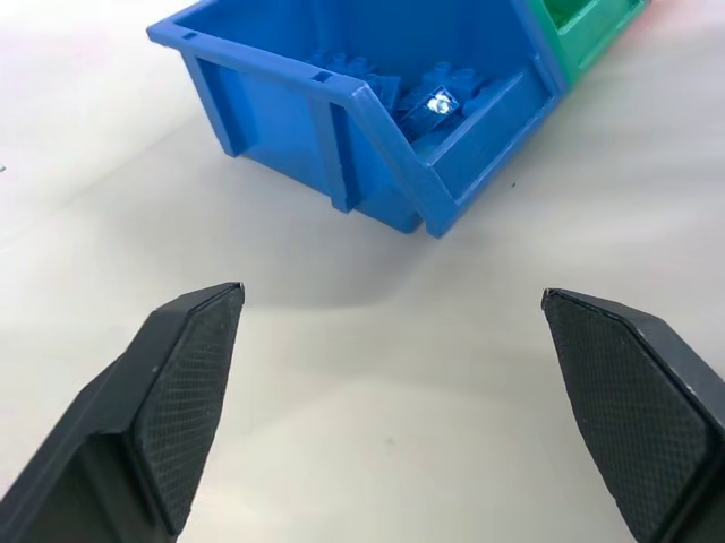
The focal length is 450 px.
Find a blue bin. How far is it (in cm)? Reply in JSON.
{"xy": [300, 79], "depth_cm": 18.3}
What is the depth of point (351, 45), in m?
0.289
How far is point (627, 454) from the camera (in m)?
0.071
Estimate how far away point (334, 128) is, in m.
0.188
